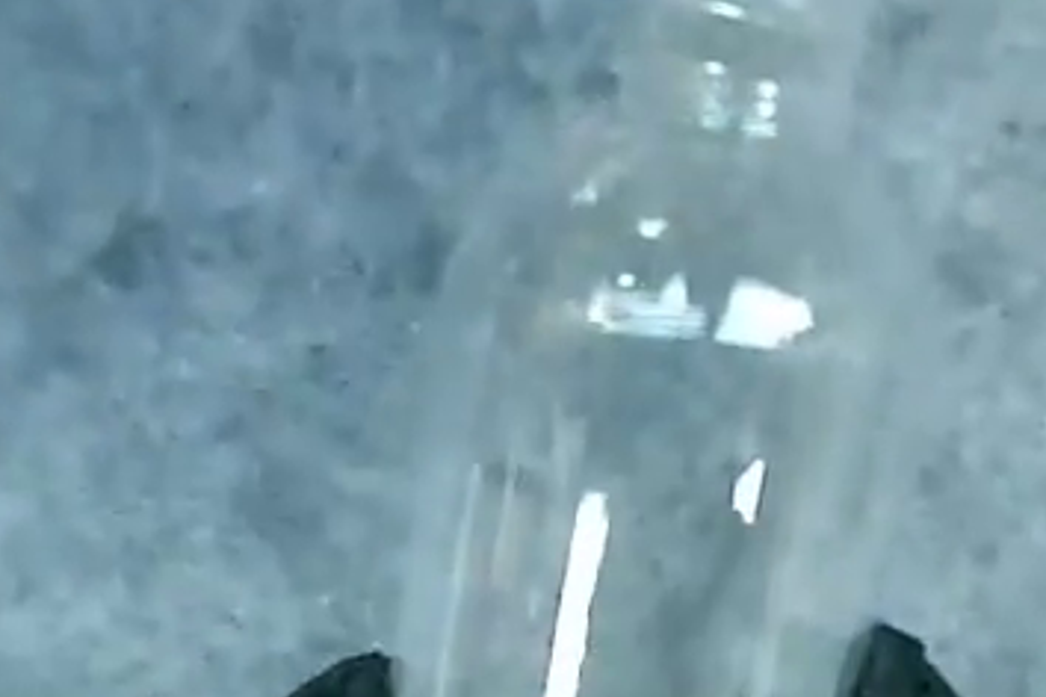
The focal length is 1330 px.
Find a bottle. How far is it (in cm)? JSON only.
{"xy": [636, 556], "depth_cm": 12.8}
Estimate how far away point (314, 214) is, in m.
0.124
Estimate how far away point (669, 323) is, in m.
0.120
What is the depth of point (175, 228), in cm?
12.5
